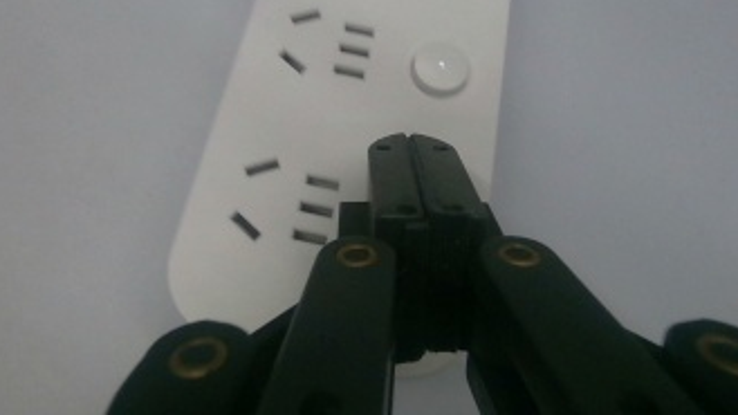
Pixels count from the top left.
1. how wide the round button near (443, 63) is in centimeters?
1.4 centimeters
